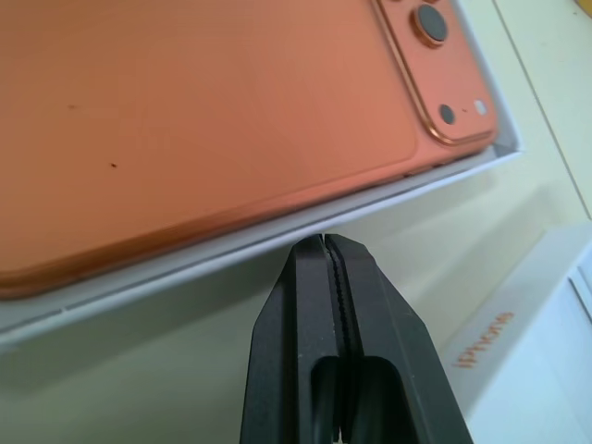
> From the camera's point of view, is the point at 509,64 or the point at 315,191 farther away? Use a full sentence.
Ranking the point at 315,191 and the point at 509,64 by depth, the farther comes out as the point at 509,64.
> Need depth of the point at 46,319 from the camera. A rough figure will do. Use a full sentence.
The point at 46,319 has a depth from the camera of 65 millimeters.
> depth from camera for the point at 576,159
A rough figure will do. Use a full sentence.
The z-distance from the camera to the point at 576,159 is 217 millimeters.
> Check whether the distance from the camera to the point at 98,102 exceeds 50 millimeters. Yes or no?
yes
> Under 60 millimeters from the camera, the point at 154,164? Yes or no?
no
> Depth to the point at 70,381, please. A rough figure will do. Use a full sentence.
The point at 70,381 lies at roughly 78 millimeters from the camera.
